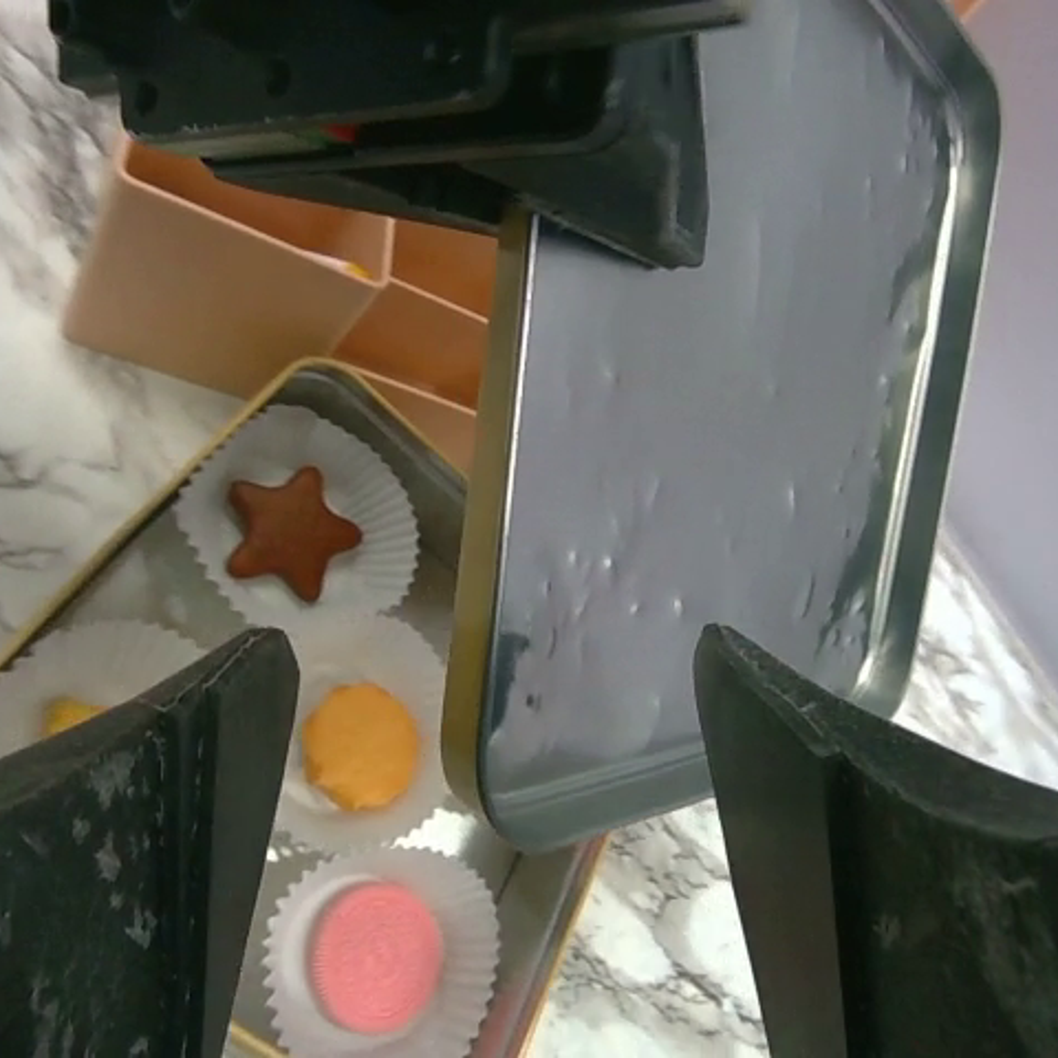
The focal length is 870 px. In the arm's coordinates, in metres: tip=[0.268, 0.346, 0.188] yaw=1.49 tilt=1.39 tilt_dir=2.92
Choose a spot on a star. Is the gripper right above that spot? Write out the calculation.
Star: at (296, 534)
Spot straight below the gripper: (486, 648)
Error right in the image: about 0.017 m, ignoring height (the point only appears left of the landing spot because of the viewpoint)
Error up in the image: about 0.092 m
Image right, in the arm's axes = (cos(yaw), sin(yaw)) = (cos(1.49), sin(1.49)) = (0.081, 0.997)
Image up, in the arm's axes = (-sin(yaw), cos(yaw)) = (-0.997, 0.081)
Move = error right * image right + error up * image up = 0.017 * (0.081, 0.997) + 0.092 * (-0.997, 0.081) = (-0.090, 0.024) m
New position = tip + move = (0.268, 0.346) + (-0.090, 0.024) = (0.178, 0.370) m
Length of the move = sqrt((-0.090)^2 + 0.024^2) = 0.093 m
Lined up (within 0.02 m)? 0.093 >= 0.02, so no
